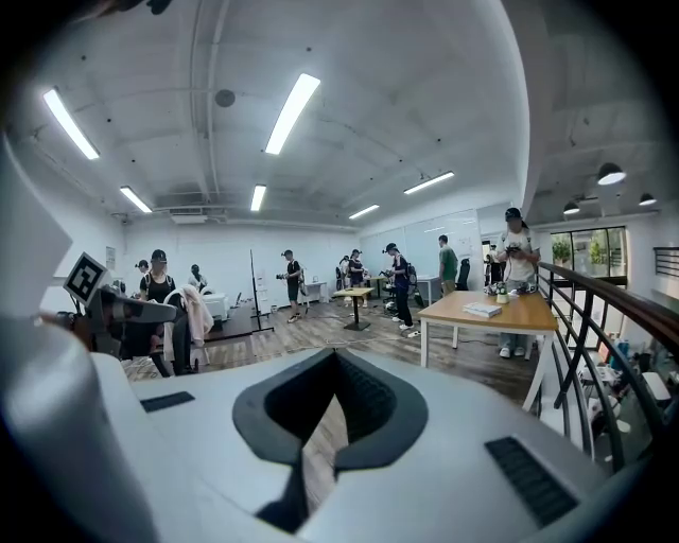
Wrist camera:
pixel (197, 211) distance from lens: 331.6 centimetres
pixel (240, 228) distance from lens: 441.0 centimetres
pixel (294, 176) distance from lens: 384.0 centimetres
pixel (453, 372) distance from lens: 129.6 centimetres
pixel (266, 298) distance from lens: 461.2 centimetres
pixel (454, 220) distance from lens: 359.5 centimetres
